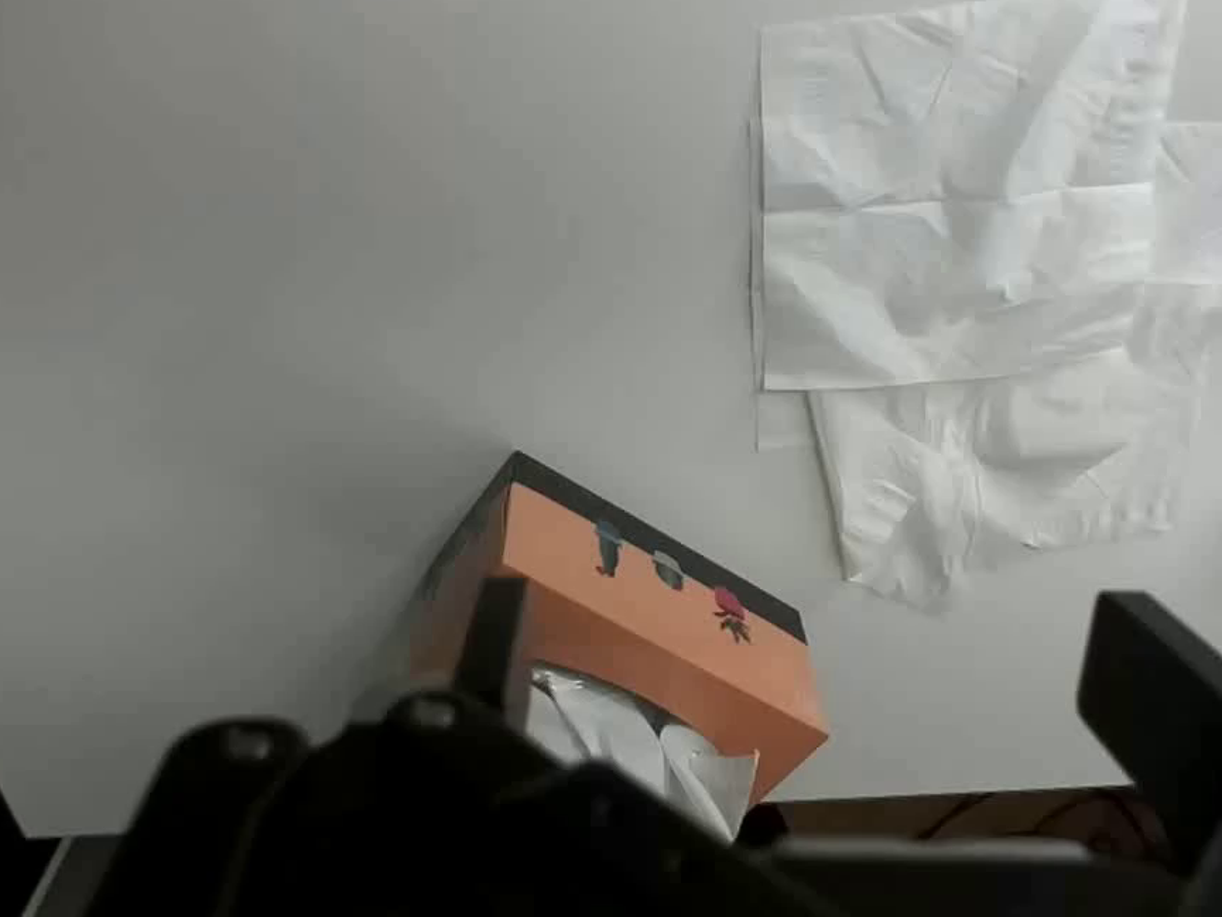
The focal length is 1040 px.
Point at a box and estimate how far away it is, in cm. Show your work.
Position in the image: (647, 616)
Edge pixels: (443, 548), (809, 754)
Apparent span = sqrt((809 - 443)^2 + (754 - 548)^2) = 420 px
Real span: about 26.1 cm
Distance = focal length * real span / apparent span = 1040 * 26.1 / 420 = 64.6 cm
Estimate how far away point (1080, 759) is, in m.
0.84
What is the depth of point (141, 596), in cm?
71.6
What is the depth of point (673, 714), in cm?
62.0
